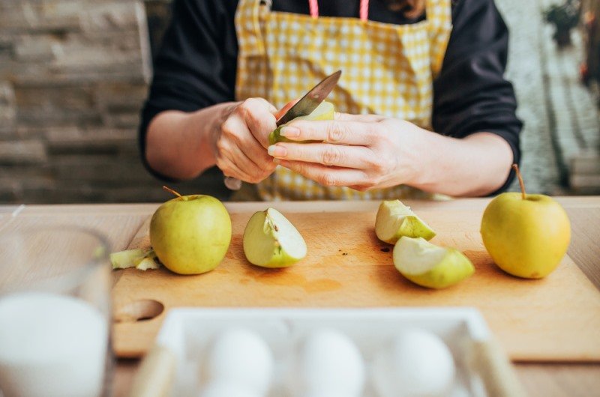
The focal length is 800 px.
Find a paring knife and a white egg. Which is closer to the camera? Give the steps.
Paring knife: pixel (300, 111), depth ≈ 76.6 cm
White egg: pixel (240, 361), depth ≈ 52.9 cm
Compare the depths: 52.9 < 76.6
Closer to the camera: white egg
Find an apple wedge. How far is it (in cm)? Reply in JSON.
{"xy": [430, 263], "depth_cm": 67.1}
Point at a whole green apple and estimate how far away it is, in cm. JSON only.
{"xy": [526, 233], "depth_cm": 68.1}
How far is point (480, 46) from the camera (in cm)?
100.2
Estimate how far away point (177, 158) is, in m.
0.99
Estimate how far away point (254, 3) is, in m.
0.99
